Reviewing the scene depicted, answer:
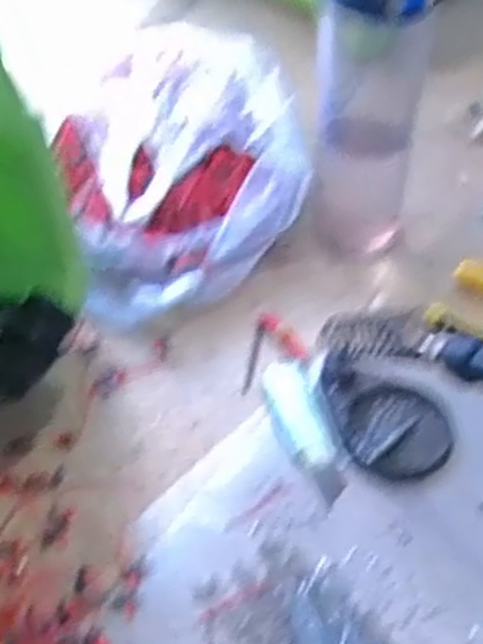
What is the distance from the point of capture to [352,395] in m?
0.519

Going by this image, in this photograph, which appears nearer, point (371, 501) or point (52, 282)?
point (371, 501)

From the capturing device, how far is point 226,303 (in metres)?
0.594

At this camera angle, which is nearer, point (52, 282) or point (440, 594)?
point (440, 594)

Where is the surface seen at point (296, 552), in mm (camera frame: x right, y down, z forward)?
(30, 126, 452)

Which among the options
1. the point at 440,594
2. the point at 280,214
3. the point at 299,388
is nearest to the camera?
the point at 440,594

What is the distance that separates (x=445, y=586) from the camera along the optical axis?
431mm

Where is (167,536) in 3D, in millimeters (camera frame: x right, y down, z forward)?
(-42, 119, 464)

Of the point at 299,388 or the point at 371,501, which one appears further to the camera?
the point at 299,388

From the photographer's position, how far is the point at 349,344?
52.7 centimetres

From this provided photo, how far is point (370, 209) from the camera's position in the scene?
620mm

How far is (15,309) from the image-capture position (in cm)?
51.2

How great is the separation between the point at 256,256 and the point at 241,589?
9.46 inches

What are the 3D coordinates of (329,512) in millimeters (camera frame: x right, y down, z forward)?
(50, 107, 470)

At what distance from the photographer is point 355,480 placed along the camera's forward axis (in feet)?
1.586

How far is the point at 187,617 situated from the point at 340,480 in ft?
0.396

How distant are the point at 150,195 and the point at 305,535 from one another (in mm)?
254

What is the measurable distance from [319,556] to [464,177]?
1.213 feet

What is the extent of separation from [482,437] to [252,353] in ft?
0.516

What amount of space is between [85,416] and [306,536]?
0.161 m

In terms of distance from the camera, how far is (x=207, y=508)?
47.7 cm

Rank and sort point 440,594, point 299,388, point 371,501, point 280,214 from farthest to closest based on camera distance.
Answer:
point 280,214
point 299,388
point 371,501
point 440,594

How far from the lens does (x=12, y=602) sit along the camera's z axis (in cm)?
43.5
